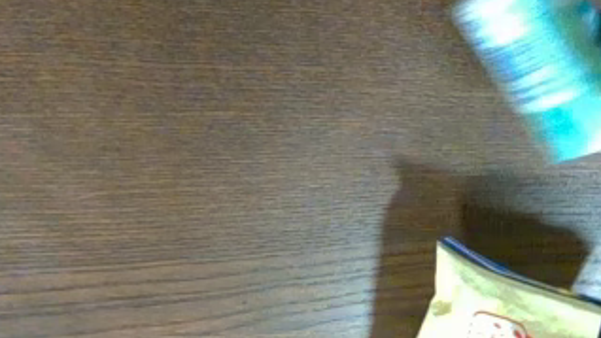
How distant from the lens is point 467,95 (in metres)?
0.257

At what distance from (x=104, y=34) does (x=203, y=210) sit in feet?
0.260

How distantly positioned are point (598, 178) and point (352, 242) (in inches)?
4.63

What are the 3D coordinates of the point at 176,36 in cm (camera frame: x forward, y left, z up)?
(22.9, 4.7, 5.0)

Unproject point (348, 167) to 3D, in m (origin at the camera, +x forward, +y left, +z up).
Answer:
(0.258, -0.020, 0.001)

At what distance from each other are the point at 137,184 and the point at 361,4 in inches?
4.47

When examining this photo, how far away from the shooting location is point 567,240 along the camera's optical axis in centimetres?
28.9

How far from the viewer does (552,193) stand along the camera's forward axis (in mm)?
279

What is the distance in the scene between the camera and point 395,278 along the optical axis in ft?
0.915

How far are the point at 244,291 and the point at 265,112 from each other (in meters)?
0.079

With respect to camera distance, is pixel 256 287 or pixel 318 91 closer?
pixel 318 91

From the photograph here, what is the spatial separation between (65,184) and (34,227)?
22mm

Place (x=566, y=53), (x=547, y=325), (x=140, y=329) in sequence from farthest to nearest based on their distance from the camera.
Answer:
1. (x=140, y=329)
2. (x=547, y=325)
3. (x=566, y=53)

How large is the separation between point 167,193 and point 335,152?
70 millimetres

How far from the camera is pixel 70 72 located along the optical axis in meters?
0.226

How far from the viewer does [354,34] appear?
9.46 inches

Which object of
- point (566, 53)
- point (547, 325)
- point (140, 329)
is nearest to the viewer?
point (566, 53)

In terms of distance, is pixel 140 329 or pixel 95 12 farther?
pixel 140 329

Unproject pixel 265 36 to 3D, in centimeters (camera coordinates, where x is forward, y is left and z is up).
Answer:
(23.5, 1.4, 5.1)

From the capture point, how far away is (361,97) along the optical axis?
0.818 feet

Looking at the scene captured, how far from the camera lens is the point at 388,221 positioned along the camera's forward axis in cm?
26.9

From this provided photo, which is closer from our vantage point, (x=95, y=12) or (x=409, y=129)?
(x=95, y=12)

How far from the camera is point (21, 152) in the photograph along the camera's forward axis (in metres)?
0.232
